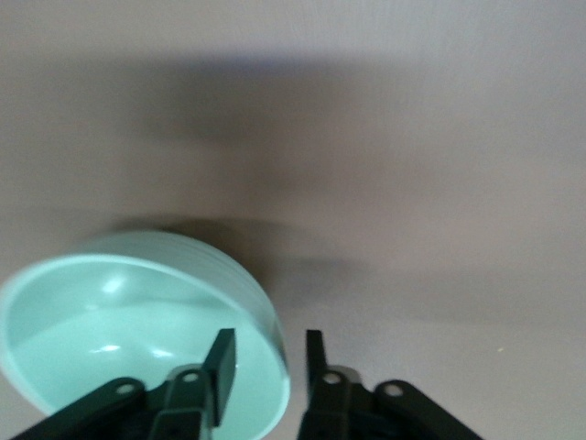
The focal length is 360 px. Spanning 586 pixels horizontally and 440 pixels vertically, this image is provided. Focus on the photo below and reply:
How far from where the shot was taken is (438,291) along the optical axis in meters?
0.20

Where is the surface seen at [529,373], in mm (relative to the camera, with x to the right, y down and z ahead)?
(148, 96, 221)

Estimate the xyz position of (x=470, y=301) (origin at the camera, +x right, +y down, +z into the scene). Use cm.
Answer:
(9.8, 4.5, 19.8)

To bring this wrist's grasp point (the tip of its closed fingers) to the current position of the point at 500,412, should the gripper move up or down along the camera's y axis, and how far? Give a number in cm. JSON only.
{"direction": "down", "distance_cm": 7.2}

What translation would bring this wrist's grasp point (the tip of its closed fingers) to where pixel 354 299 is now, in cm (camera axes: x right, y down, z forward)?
(4.5, -1.5, 3.9)

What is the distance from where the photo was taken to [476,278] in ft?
0.62

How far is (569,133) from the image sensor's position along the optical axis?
0.496 ft

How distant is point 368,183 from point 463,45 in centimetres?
6.8

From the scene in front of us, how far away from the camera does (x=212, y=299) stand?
0.20m

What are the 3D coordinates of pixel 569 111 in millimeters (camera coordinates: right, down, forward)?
(115, -46, 147)

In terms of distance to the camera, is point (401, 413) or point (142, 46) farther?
point (142, 46)

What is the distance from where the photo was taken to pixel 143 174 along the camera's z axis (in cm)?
17.6

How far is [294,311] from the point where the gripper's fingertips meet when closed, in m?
0.05

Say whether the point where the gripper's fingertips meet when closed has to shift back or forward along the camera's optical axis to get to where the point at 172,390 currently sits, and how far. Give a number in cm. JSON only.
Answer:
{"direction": "back", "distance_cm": 5.3}

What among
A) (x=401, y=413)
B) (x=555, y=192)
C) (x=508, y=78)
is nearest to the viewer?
(x=401, y=413)

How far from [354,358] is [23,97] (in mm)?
228

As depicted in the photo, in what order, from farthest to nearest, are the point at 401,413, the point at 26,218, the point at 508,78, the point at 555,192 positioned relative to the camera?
the point at 26,218 > the point at 555,192 > the point at 508,78 > the point at 401,413

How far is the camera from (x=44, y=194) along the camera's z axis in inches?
7.31

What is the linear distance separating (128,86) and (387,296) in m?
0.17

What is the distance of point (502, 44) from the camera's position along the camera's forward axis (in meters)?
0.14

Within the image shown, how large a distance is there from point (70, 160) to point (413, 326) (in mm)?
208

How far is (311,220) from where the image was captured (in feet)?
0.59

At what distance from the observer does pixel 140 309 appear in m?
0.21

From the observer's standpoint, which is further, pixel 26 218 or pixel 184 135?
pixel 26 218

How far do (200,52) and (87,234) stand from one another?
119mm
